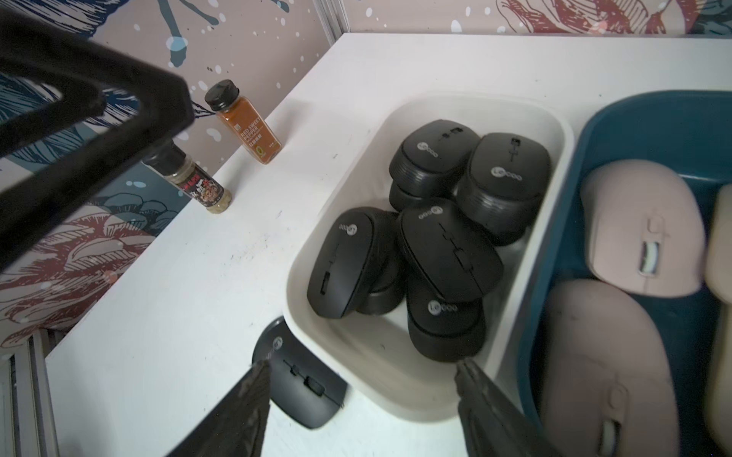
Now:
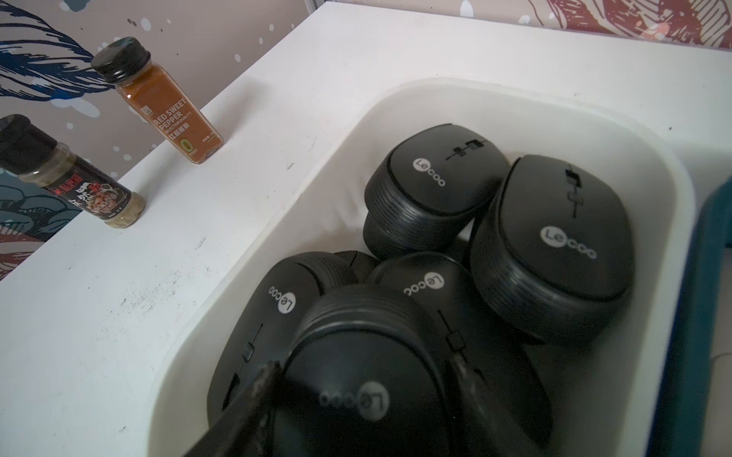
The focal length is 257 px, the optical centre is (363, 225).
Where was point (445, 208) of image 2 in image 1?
[440, 169]
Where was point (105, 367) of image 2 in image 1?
[229, 295]
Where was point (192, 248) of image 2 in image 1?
[272, 219]
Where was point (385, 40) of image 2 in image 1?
[395, 59]
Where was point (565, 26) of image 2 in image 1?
[532, 31]
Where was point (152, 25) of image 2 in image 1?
[222, 69]
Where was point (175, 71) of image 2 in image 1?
hidden
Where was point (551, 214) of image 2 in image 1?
[497, 161]
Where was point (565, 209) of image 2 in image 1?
[505, 157]
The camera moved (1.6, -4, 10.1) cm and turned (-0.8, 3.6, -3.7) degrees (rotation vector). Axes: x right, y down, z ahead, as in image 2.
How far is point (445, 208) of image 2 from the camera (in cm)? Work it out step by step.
Match in image 1: (440, 169)
Lens distortion: small
Corrected for the turn = (440, 169) rotated by (0.8, -3.6, 3.7) degrees = (426, 171)
Parallax in y = 171 - 208 = -37 px
Pixels from centre = 171 - 225 = -54 px
Depth = (focal length * move down - pixels from centre * move ahead) / parallax = (257 * (-4) - (-54) * 10.1) / (-37) = (-1028 - (-545.4)) / (-37) = -482.6 / (-37) = 13.0 cm
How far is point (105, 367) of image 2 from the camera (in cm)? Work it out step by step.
Match in image 1: (229, 295)
Lens distortion: small, but non-square pixels can throw off triangulation
Estimated depth ≈ 20.1 cm
